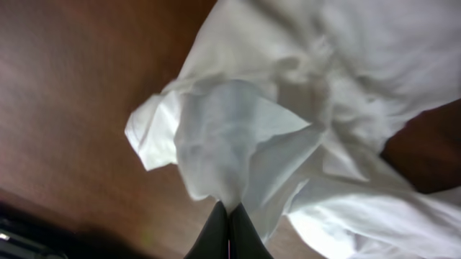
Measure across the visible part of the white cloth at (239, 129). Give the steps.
Actual span ≈ 30.4 cm
Edge pixels: (126, 129), (399, 129)
Span in the image = 399 - 126 = 273 px
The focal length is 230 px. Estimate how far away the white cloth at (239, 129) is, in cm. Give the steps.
Depth = focal length * actual span / span in the image = 230 * 30.4 / 273 = 25.6 cm
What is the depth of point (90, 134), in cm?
23.2
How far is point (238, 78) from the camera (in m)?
0.223
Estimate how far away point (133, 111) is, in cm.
23.0
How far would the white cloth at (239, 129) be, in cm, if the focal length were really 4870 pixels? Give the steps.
Depth = focal length * actual span / span in the image = 4870 * 30.4 / 273 = 542.3 cm
